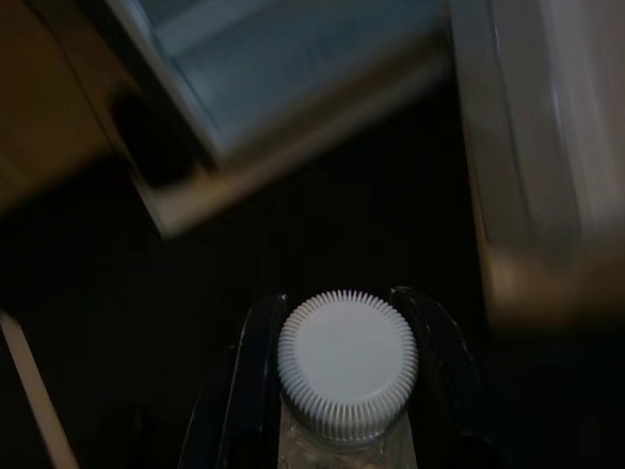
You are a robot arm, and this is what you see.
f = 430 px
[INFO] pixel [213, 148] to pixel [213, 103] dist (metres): 0.069
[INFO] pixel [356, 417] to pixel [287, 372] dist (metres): 0.015
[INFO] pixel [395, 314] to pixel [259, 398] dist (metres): 0.033
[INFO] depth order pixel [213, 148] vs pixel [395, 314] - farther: pixel [213, 148]
